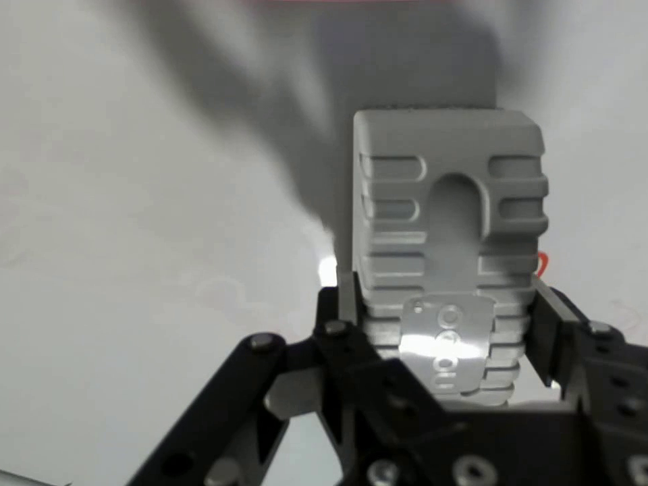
Q1. Is it the spot at pixel [88, 110] or the spot at pixel [29, 325] that's farther from the camera? Tell me briefly.
A1. The spot at pixel [29, 325], by depth.

Q2. Is it the spot at pixel [615, 352] or the spot at pixel [66, 241] that's farther from the camera? Tell me briefly.
A2. The spot at pixel [66, 241], by depth.

Q3. Is it the spot at pixel [96, 233] or the spot at pixel [99, 33] that's farther from the camera? Tell me briefly.
A3. The spot at pixel [96, 233], by depth.

Q4. In this picture, how far from the camera is the spot at pixel [646, 187]? Tell me briefly.
A4. 184 mm.

